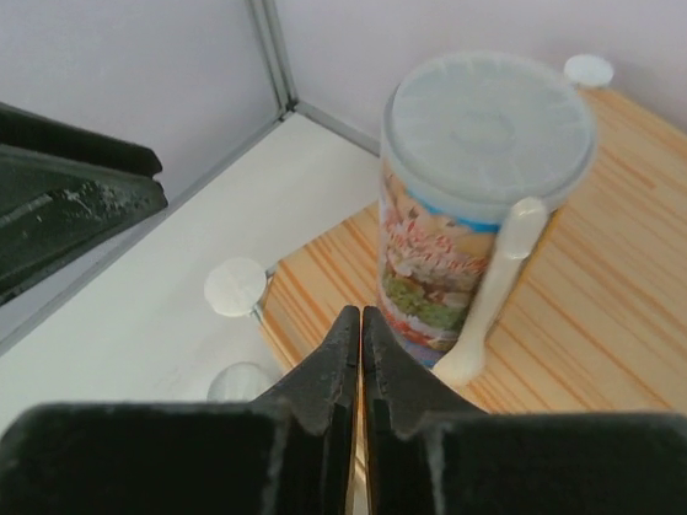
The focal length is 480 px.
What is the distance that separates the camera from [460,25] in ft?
1.704

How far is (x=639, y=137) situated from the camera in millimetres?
315

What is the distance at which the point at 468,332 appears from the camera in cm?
18.5

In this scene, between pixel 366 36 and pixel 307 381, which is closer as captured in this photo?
pixel 307 381

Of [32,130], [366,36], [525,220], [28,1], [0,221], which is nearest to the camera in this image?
[525,220]

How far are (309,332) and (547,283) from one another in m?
0.138

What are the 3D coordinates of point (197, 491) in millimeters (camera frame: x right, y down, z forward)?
(-9, 15, 31)

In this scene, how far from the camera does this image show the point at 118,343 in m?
0.635

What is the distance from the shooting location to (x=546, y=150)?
0.133 m

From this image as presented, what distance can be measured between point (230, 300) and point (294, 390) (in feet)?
0.641

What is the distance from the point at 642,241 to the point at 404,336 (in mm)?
166

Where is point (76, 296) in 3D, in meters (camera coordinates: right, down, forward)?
(-0.373, 0.055, 0.684)

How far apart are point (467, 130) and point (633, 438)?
117 mm

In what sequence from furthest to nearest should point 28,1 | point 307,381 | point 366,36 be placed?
point 366,36 → point 28,1 → point 307,381

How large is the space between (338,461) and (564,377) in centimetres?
22.9

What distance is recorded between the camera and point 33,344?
2.131ft

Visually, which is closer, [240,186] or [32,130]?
[32,130]

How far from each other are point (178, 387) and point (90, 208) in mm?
459

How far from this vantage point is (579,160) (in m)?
0.132

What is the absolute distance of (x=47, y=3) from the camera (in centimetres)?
53.8

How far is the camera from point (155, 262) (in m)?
0.700

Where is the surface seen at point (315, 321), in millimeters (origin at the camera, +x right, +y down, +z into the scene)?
(-15, 35, 267)
